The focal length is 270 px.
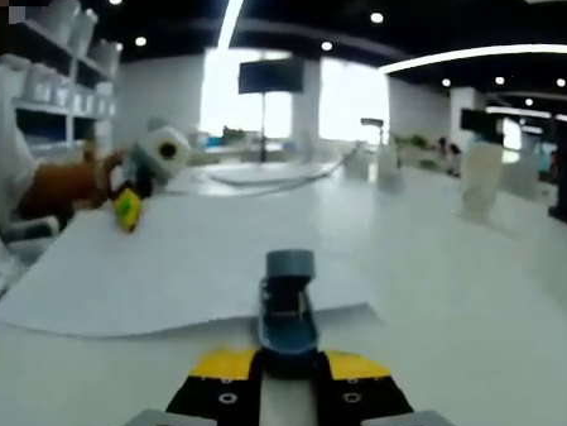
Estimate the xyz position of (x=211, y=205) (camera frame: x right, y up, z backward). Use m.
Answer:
(-0.114, 0.013, -0.416)

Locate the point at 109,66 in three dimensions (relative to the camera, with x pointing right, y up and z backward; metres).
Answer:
(-2.318, 2.006, -2.635)

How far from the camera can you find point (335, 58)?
4.690 metres

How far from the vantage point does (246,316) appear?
0.154m

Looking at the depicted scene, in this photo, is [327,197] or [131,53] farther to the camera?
[131,53]

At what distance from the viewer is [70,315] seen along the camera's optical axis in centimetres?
13.2

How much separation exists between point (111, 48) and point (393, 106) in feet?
17.688

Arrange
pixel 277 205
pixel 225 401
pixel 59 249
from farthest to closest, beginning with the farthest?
pixel 277 205 > pixel 59 249 > pixel 225 401

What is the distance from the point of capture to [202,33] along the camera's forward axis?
3.953 metres

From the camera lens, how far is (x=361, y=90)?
4.980m

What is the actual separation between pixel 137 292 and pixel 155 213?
0.745ft

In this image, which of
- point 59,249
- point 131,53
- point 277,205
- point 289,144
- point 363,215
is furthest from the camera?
point 131,53

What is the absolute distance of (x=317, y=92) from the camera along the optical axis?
15.689 feet

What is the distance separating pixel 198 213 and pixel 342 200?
0.247 m

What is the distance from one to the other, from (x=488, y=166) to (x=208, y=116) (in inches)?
183.08

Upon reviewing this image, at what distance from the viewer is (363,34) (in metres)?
3.962

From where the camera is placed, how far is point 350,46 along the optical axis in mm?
4279

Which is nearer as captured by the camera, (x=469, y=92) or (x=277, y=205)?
(x=277, y=205)

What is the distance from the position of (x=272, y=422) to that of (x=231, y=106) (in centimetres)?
487.5

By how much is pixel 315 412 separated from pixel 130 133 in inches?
198.04

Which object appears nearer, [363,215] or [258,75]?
[363,215]

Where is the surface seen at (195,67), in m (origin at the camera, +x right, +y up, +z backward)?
(-1.569, 2.618, -4.115)

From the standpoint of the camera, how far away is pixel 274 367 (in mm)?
100
